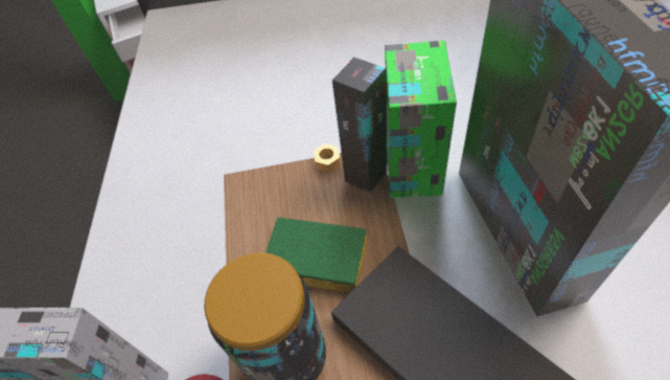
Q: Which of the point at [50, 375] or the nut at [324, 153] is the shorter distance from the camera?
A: point at [50, 375]
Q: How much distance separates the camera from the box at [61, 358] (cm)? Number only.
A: 34.1
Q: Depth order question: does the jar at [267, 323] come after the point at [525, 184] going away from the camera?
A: no
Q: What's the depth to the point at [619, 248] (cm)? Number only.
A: 41.3
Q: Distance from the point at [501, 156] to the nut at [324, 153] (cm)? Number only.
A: 24.5
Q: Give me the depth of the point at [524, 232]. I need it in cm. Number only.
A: 48.4
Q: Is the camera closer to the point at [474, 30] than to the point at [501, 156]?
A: no
